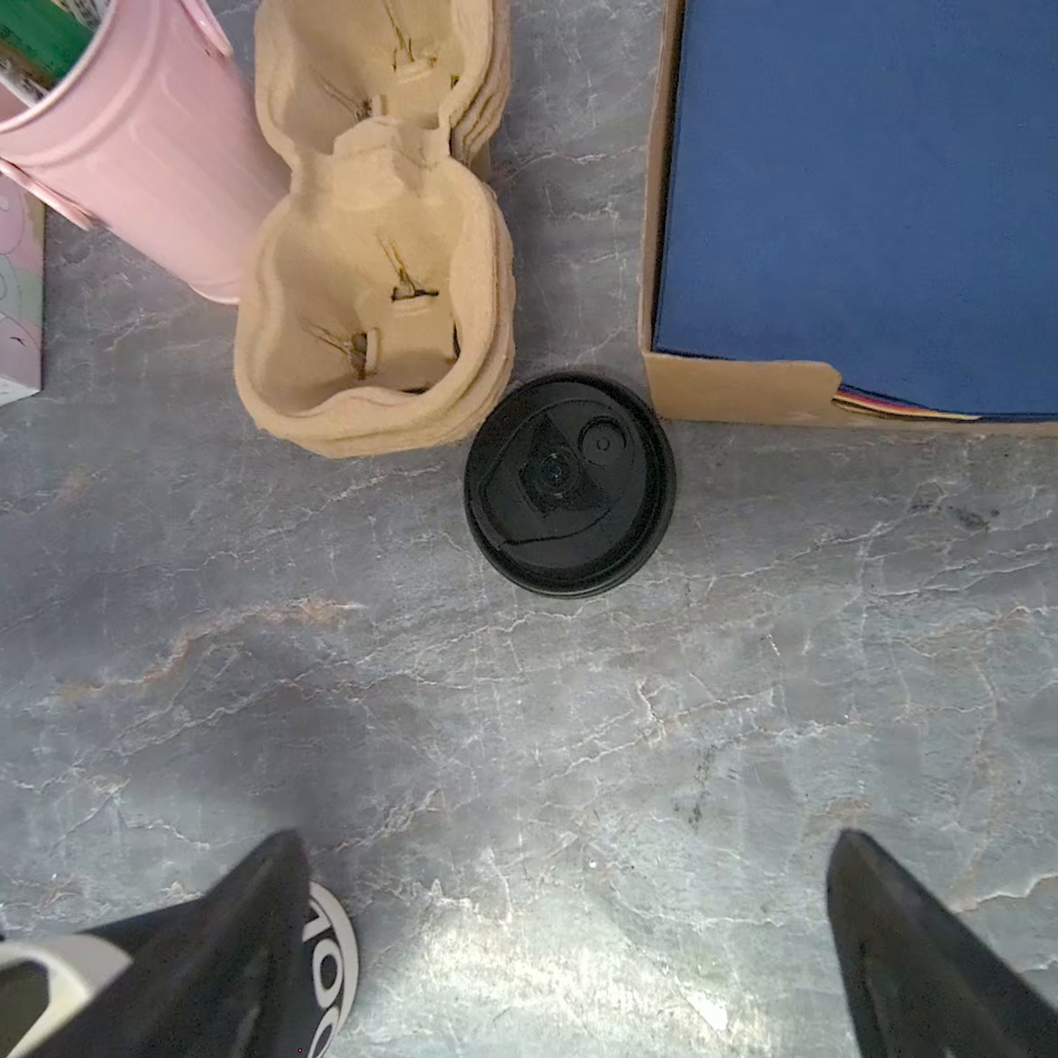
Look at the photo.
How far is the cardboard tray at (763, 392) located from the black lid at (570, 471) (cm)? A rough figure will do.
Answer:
8 cm
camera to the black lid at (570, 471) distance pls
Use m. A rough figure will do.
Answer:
0.24 m
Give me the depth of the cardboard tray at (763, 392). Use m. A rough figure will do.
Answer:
0.21 m
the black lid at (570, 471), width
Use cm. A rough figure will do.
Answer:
8 cm
